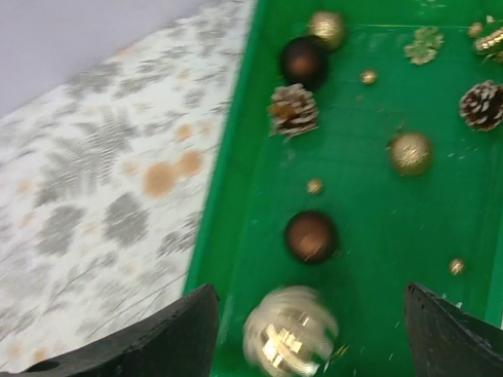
If you push the gold glitter bauble at (410, 149) toward the centre of the photo, on which side of it are you, left or right? -> right
Splitting the picture with one vertical line so the gold glitter bauble at (410, 149) and the pinecone at (486, 103) land on different sides, which side gets the pinecone at (486, 103): left or right? -> right
Drawing a vertical line through the pinecone at (486, 103), how many of the dark brown bauble at (310, 236) and the pinecone at (486, 103) lie strictly to its right in the picture: one or none? -> none
